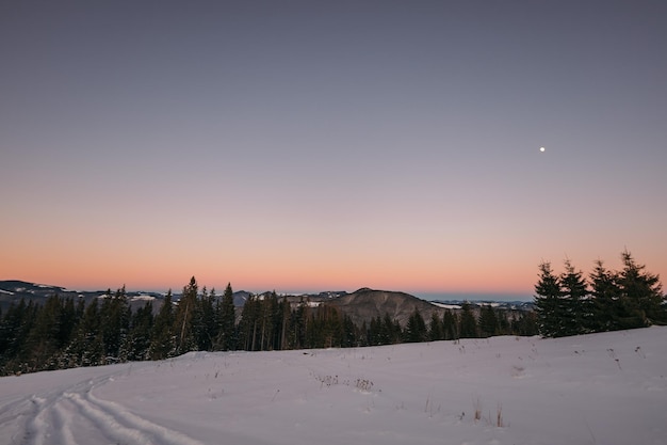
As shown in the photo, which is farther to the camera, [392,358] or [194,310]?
[194,310]

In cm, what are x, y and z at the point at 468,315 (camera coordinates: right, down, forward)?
(2822, 1941, 6506)

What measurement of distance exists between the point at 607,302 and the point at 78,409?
32568mm

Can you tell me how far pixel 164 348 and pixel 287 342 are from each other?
27544 millimetres

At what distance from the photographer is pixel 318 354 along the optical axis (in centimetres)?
2162

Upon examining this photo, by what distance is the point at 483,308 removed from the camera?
67.9 meters

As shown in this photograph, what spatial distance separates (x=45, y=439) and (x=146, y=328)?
59.0 metres

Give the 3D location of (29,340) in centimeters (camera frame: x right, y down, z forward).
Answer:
(-5059, 1967, 5169)

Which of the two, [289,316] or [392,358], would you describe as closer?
[392,358]

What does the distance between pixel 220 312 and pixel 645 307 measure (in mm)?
64279

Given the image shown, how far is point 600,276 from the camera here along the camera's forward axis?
82.2 feet

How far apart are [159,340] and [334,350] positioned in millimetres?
34722

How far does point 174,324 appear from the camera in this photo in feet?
167

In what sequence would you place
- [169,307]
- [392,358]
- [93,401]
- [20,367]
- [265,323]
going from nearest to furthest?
1. [93,401]
2. [392,358]
3. [20,367]
4. [169,307]
5. [265,323]

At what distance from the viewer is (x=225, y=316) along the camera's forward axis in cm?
6375

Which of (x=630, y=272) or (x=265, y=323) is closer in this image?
(x=630, y=272)

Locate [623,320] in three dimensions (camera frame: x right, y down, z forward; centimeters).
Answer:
(2128, 719, 2278)

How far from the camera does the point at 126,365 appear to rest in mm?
20031

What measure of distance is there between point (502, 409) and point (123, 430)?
750 cm

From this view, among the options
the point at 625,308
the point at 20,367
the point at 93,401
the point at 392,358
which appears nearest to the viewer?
the point at 93,401

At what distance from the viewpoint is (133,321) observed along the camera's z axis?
194 ft

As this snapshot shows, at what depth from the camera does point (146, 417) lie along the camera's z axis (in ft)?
21.5

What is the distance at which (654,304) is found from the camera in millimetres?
24188
